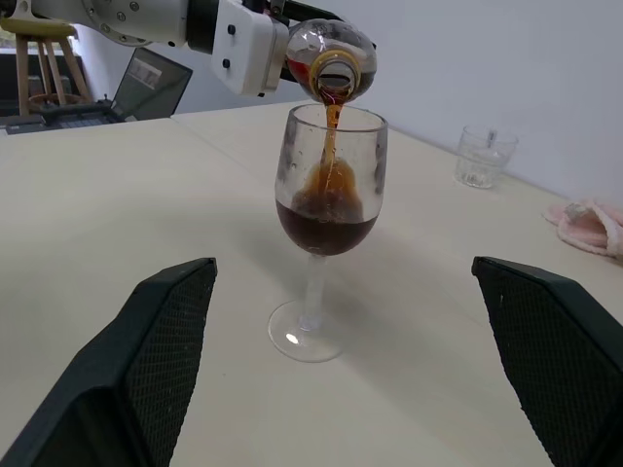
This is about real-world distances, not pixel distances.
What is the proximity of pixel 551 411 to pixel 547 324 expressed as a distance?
0.052 ft

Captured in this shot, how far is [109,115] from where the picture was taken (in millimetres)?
1089

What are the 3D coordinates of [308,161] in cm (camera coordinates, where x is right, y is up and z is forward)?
(0.1, 4.2, 22.9)

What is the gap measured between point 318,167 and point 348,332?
0.15m

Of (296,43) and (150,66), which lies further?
(150,66)

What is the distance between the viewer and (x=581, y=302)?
7.1 cm

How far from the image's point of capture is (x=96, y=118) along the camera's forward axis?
1.07 meters

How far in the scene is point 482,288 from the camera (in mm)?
101

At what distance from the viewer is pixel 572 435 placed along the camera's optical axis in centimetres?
6.6

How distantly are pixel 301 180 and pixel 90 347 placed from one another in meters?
0.18

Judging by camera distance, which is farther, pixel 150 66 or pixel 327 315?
pixel 150 66

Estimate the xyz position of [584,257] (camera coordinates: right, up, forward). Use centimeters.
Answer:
(34.5, -3.1, 47.0)

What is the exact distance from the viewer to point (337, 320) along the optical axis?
1.082 feet

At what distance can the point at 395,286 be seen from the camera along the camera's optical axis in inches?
14.85

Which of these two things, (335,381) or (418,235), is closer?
(335,381)

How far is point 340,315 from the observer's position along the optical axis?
0.34 metres

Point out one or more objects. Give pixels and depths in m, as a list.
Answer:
- drink (330, 147): 0.223 m

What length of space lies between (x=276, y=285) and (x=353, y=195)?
0.493ft
